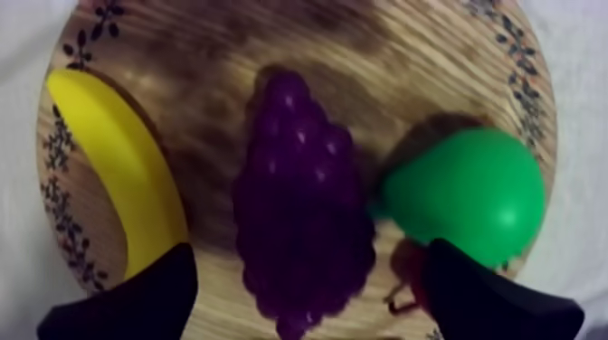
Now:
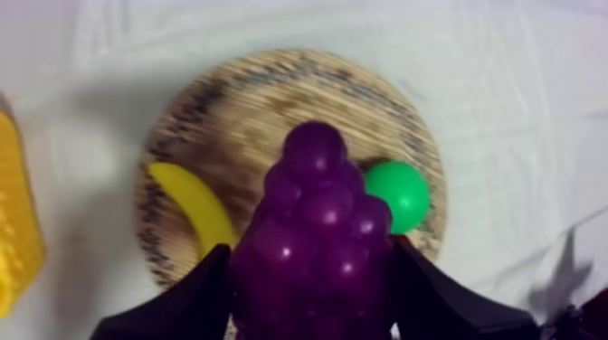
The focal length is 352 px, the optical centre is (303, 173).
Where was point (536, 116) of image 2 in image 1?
out of view
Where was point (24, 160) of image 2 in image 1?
out of view
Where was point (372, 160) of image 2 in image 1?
[457, 112]
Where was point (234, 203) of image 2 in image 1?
[196, 151]
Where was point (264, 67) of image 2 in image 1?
out of view
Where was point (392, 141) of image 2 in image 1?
[495, 86]
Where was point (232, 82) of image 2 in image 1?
out of view
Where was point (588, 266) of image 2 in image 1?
out of view
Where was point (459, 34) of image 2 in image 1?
out of view
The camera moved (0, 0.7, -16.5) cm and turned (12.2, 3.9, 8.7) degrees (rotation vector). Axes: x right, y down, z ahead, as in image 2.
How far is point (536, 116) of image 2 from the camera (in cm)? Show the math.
In image 1: out of view, so can't triangulate
Depth by eye ~ 39.8 cm
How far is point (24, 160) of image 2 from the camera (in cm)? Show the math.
In image 1: out of view, so can't triangulate
Depth by eye ~ 29.5 cm
